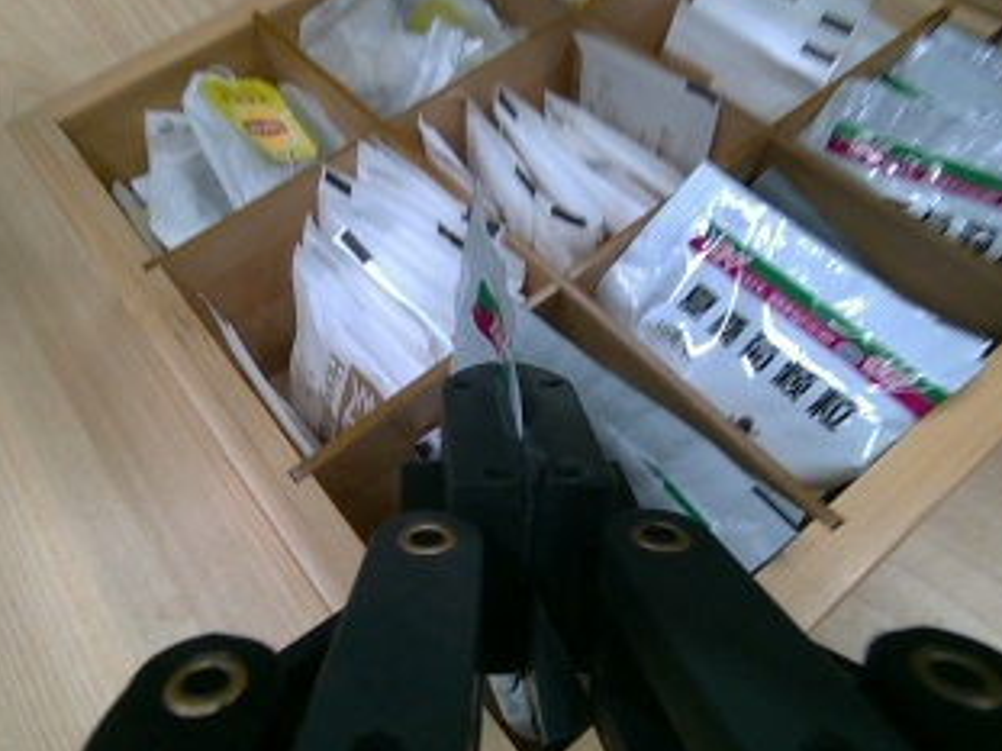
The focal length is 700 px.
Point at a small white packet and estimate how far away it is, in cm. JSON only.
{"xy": [823, 362], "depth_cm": 14.0}
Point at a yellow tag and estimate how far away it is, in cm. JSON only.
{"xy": [243, 98], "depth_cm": 20.6}
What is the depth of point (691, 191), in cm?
15.9
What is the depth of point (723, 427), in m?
0.134
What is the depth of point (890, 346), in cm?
13.6
